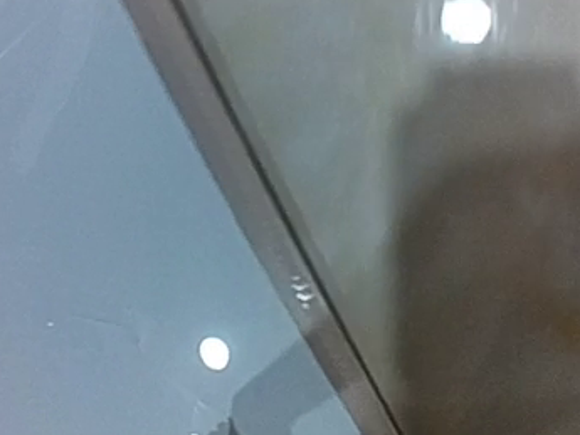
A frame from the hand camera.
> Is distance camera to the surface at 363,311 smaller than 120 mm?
yes
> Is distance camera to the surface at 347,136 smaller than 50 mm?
no
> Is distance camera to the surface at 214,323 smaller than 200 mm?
yes
